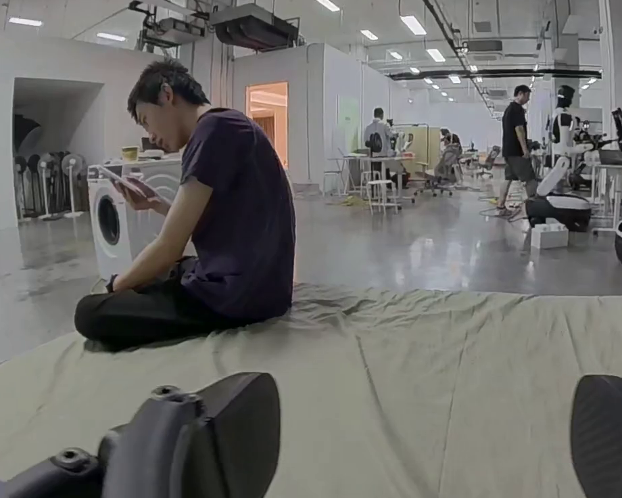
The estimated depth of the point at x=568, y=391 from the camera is 0.49 meters.
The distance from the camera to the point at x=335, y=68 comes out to 6.85 meters.
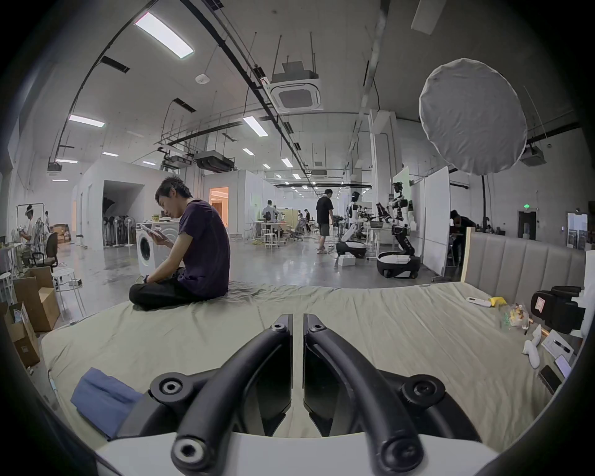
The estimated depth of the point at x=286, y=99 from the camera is 2.74 meters.
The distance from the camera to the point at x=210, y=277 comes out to 0.79 meters.
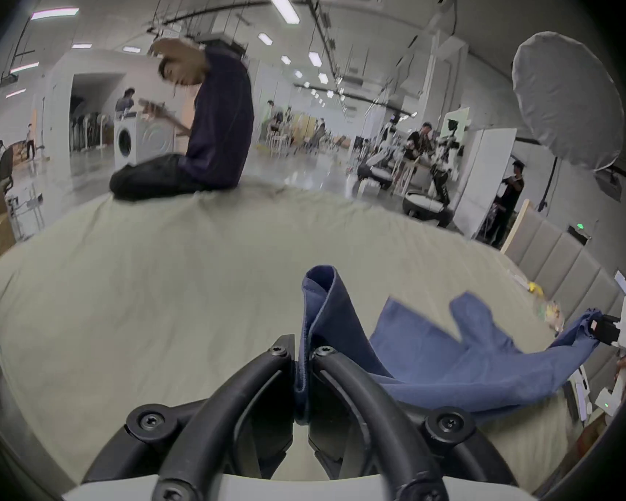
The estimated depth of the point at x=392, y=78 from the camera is 4.96 meters.
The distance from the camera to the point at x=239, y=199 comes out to 0.67 meters.
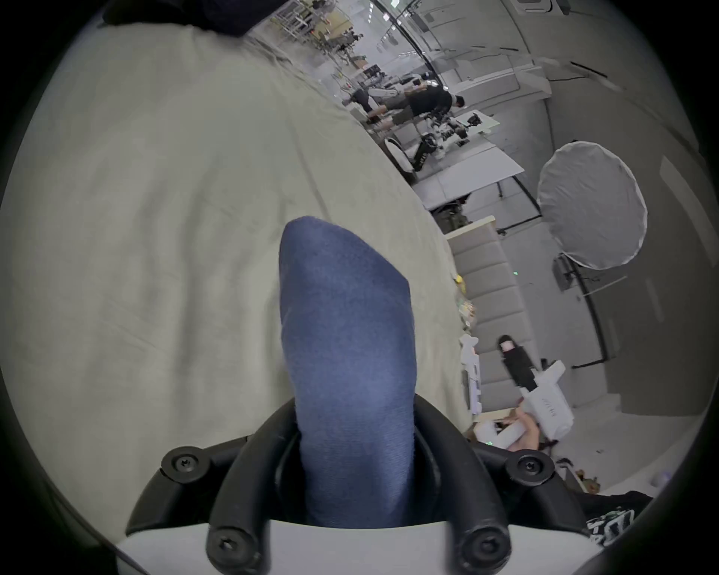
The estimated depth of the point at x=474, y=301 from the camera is 1.10 meters.
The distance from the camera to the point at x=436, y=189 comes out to 2.93 meters.
